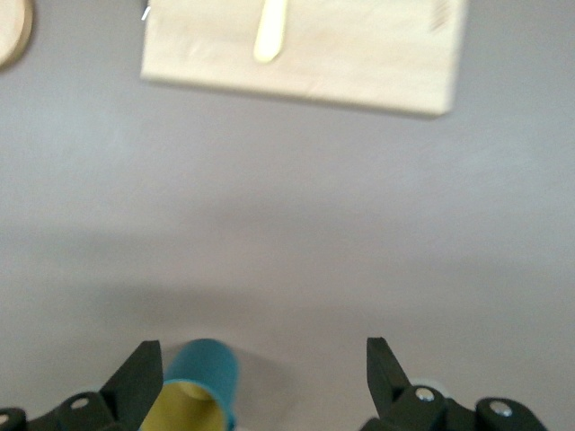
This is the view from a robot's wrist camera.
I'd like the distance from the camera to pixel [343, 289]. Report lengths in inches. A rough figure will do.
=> I'd say 16 inches.
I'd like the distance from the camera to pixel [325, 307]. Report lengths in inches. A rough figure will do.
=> I'd say 16 inches.
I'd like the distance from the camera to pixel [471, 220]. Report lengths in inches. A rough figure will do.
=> I'd say 15 inches.
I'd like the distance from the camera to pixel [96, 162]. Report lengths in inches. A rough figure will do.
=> I'd say 15 inches.
